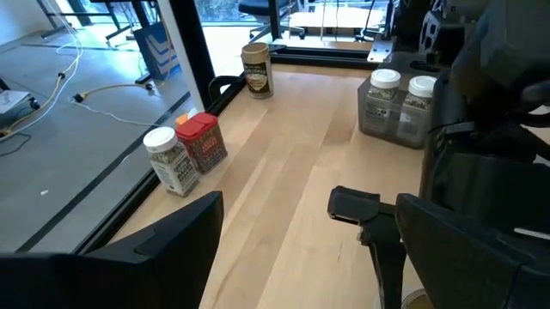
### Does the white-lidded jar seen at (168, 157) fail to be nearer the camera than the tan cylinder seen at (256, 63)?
No

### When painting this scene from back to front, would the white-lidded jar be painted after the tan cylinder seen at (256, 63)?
Yes

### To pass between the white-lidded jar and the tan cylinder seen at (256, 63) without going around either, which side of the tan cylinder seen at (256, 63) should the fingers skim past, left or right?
Left

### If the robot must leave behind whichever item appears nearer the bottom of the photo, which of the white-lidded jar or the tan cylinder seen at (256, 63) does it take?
The tan cylinder

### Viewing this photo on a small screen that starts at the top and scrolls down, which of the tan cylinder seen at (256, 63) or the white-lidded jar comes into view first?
The tan cylinder

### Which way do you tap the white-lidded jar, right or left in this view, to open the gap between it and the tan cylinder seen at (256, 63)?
Left

